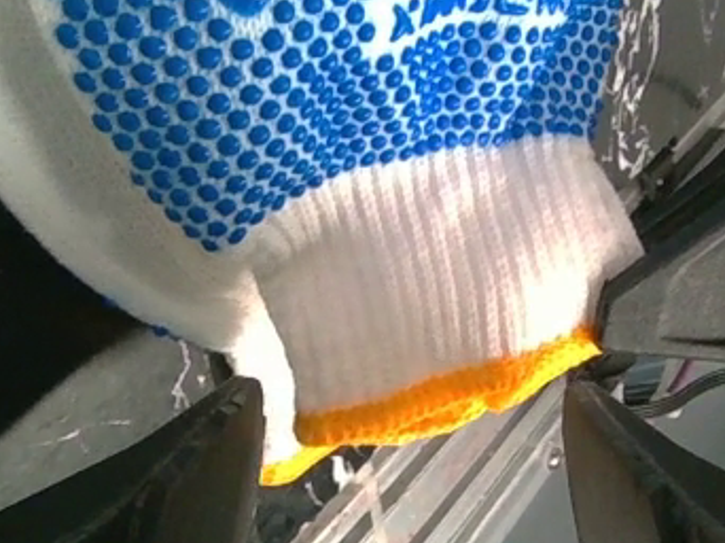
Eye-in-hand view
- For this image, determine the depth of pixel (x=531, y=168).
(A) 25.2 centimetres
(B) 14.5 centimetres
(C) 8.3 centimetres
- (B)
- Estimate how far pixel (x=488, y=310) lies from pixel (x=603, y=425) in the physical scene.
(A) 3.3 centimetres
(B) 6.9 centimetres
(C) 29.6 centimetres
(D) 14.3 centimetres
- (A)
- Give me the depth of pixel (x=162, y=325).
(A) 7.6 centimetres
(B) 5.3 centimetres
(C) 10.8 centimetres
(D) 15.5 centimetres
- (D)
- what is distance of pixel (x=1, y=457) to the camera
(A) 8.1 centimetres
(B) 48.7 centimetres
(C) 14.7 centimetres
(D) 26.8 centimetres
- (C)
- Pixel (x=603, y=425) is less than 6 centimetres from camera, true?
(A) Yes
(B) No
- (B)
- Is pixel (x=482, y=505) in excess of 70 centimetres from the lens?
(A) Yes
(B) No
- (B)
